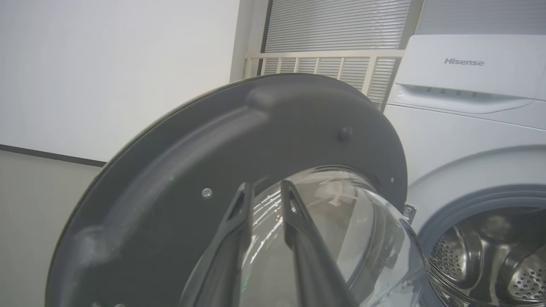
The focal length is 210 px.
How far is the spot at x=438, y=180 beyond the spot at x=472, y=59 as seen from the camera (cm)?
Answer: 5 centimetres
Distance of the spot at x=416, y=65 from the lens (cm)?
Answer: 34 centimetres
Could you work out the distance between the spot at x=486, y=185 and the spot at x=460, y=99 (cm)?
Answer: 14 centimetres
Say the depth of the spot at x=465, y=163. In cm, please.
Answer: 32 centimetres
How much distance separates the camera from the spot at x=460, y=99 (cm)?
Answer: 31 centimetres
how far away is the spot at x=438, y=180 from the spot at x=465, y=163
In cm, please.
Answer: 5 centimetres
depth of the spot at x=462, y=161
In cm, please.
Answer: 32 centimetres
